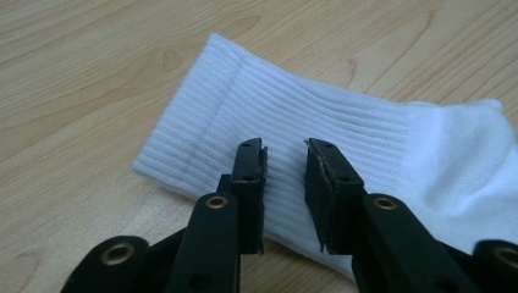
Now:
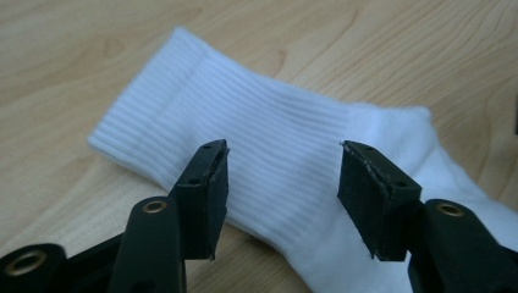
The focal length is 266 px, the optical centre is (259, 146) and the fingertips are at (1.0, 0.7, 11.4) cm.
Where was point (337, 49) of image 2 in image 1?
[414, 56]
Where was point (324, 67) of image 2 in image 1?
[401, 77]
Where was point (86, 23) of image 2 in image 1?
[144, 36]
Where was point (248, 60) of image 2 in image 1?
[315, 71]
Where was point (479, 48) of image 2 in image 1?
out of view
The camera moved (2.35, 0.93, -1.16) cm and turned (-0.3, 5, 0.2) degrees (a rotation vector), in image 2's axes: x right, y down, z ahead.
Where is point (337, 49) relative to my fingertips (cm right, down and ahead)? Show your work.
Same point in image 1: (414, 56)
Lens distortion: small
Without the rotation = (414, 56) rotated by (0.3, -5, -0.2) degrees = (384, 58)
Parallax in x = 384 − 337 = 47 px
Pixels from centre = 384 − 259 = 125 px
Depth = (focal length × move right − pixels from centre × move ahead) ÷ parallax = (266 × 2.35 − 125 × (-1.16)) ÷ 47 = (625.1 − (-145)) ÷ 47 = 770.1 ÷ 47 = 16.4 cm
Right of the camera = (x − centre x) × depth ÷ focal length = (337 − 259) × 16.4 ÷ 266 = 4.8 cm
Down from the camera = (y − centre y) × depth ÷ focal length = (49 − 146) × 16.4 ÷ 266 = -6.0 cm
Offset = (right, down, depth) − fingertips = (4.8, -6.0, 16.4) − (1.0, 0.7, 11.4) = (3.8, -6.7, 5.0) cm
Would closing now pinch that exact spot? no
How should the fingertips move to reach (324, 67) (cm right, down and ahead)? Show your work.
Same point in image 1: (401, 77)
Lens distortion: small
Without the rotation = (401, 77) rotated by (0.3, -5, -0.2) degrees = (372, 78)
Parallax in x = 372 − 324 = 48 px
Pixels from centre = 372 − 259 = 113 px
Depth = (focal length × move right − pixels from centre × move ahead) ÷ parallax = (266 × 2.35 − 113 × (-1.16)) ÷ 48 = (625.1 − (-131.08)) ÷ 48 = 756.18 ÷ 48 = 15.8 cm
Right of the camera = (x − centre x) × depth ÷ focal length = (324 − 259) × 15.8 ÷ 266 = 3.9 cm
Down from the camera = (y − centre y) × depth ÷ focal length = (67 − 146) × 15.8 ÷ 266 = -4.7 cm
Offset = (right, down, depth) − fingertips = (3.9, -4.7, 15.8) − (1.0, 0.7, 11.4) = (2.9, -5.4, 4.4) cm
Would closing now pinch that exact spot? no
